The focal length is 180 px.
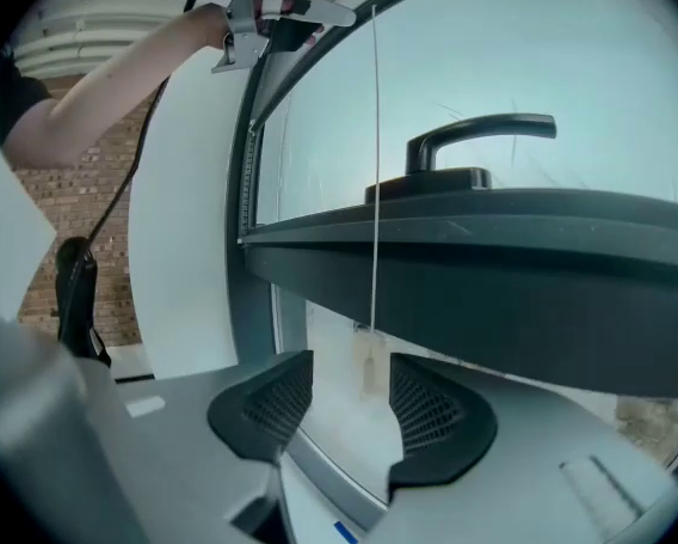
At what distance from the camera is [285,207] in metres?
0.383

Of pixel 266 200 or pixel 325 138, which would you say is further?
pixel 266 200

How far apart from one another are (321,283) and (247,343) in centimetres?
42.1

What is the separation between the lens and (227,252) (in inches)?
15.95

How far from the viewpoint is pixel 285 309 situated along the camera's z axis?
469mm

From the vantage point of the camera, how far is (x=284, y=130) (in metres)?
0.377

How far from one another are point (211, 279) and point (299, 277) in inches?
13.29

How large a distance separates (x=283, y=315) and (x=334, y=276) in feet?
1.195

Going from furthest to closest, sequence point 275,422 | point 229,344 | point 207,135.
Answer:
point 229,344
point 207,135
point 275,422

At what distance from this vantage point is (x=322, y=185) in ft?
0.943

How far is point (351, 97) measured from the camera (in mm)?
217

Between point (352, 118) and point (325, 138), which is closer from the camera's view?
point (352, 118)

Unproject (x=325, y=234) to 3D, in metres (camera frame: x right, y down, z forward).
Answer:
(-0.013, -0.034, 0.161)

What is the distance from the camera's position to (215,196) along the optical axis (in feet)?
1.253

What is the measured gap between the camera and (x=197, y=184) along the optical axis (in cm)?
34.9

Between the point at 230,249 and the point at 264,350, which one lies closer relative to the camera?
the point at 230,249

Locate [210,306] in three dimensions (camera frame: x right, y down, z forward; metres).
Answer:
(-0.334, 0.092, 0.416)

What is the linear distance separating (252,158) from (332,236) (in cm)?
36.9

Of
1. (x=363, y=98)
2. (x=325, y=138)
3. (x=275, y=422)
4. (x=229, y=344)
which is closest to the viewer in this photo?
(x=275, y=422)

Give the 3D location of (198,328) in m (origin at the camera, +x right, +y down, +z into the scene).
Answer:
(-0.366, 0.148, 0.400)

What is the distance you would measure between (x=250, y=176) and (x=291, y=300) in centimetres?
31.9

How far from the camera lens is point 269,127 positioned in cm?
35.6

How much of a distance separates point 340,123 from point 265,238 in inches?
8.93
